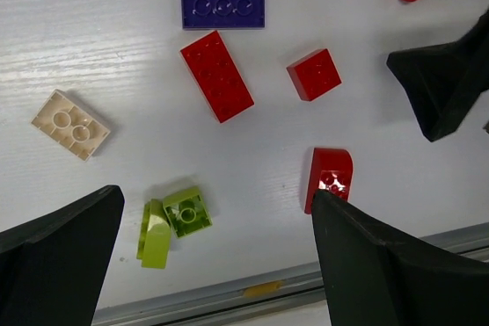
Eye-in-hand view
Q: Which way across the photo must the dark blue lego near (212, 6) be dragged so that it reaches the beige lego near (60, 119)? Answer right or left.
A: Left.
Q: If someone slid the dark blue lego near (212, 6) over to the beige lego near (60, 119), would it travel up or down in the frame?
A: Down.
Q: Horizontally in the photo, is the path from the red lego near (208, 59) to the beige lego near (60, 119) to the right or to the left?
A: Left.
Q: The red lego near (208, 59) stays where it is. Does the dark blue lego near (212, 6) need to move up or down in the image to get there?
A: Down.
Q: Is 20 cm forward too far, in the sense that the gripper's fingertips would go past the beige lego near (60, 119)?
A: Yes.
